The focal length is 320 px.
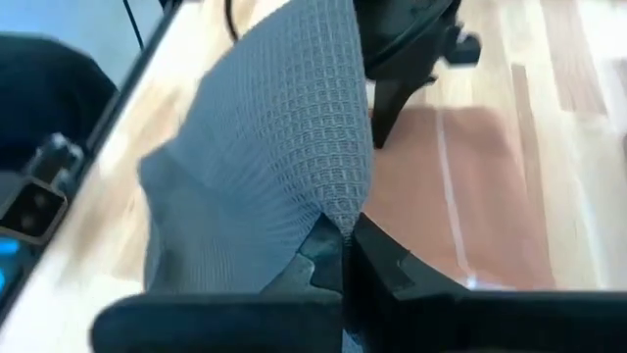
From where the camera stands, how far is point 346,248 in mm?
84

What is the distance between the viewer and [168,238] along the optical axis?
24.5 centimetres

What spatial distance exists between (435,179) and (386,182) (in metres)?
0.045

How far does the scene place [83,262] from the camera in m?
0.263

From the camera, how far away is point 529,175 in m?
0.288

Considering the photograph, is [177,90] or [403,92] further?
[177,90]

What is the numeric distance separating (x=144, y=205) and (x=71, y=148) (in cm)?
9.8

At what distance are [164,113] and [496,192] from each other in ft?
1.089

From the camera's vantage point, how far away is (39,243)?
0.264m

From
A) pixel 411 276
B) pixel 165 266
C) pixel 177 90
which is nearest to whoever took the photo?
pixel 411 276

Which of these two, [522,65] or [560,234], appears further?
[522,65]

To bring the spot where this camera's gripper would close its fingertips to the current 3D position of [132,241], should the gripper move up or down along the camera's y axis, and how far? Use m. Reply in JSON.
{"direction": "down", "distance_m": 0.036}

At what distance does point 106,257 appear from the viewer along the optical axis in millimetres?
264

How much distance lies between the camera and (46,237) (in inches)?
10.59

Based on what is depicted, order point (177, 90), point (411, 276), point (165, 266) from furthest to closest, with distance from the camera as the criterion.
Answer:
1. point (177, 90)
2. point (165, 266)
3. point (411, 276)

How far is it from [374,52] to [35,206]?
298 millimetres

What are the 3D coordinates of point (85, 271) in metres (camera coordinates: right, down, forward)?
(-0.188, 0.077, 0.260)

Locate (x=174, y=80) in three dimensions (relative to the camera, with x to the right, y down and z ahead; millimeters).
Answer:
(-153, -106, 349)

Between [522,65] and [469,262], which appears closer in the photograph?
[469,262]

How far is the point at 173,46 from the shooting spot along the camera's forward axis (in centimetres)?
37.3

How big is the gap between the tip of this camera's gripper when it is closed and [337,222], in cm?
1.9

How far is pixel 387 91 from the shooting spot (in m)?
0.271

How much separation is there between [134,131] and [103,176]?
53mm

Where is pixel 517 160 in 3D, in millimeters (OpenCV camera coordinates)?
(192, -16, 295)

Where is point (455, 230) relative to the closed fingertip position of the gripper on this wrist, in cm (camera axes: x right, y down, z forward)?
(10.9, 2.7, 15.8)

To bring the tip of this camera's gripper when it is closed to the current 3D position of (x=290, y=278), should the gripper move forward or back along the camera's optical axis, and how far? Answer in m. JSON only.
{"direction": "back", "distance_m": 0.047}

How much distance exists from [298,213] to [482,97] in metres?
0.301
